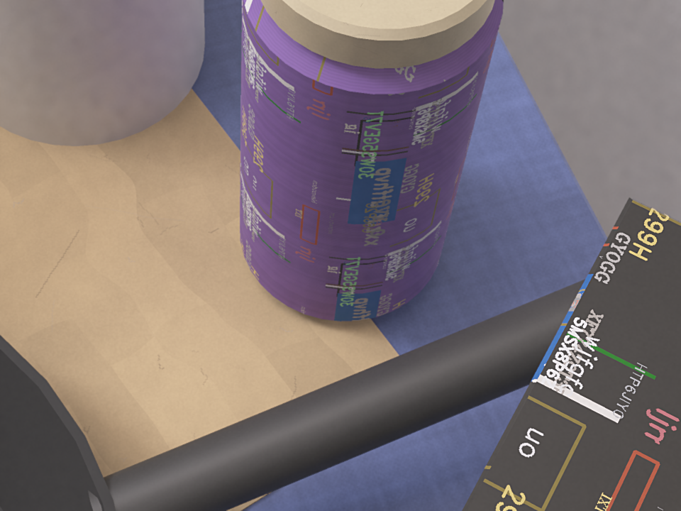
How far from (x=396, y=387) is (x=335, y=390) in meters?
0.018

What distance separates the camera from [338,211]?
40.6 centimetres

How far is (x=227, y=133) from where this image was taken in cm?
50.8

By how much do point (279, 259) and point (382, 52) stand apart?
0.375 feet

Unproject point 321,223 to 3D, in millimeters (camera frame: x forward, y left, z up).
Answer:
(414, 6, 9)

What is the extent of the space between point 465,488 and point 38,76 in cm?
19.3

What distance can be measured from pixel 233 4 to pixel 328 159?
0.563ft

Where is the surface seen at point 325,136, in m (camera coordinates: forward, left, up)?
(0.377, 0.004, 0.032)

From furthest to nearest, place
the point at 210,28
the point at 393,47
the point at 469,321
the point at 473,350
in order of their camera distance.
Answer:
the point at 210,28
the point at 469,321
the point at 473,350
the point at 393,47

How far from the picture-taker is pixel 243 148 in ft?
1.392

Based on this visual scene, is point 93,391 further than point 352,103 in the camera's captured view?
Yes

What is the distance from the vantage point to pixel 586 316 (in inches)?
9.16

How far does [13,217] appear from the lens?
48.3 centimetres

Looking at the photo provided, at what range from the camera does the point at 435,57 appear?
354 millimetres

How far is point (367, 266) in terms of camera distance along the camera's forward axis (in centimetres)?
43.4

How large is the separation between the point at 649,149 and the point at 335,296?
73.5 centimetres

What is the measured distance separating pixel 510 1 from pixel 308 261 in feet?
3.058

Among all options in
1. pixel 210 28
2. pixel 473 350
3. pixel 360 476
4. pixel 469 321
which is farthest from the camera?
pixel 210 28

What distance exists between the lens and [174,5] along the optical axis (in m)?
0.464

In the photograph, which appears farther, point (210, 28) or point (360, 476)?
point (210, 28)

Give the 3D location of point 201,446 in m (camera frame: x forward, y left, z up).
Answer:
(0.394, 0.039, -0.053)

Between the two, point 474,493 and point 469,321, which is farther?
point 469,321

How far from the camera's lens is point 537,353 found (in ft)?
1.301
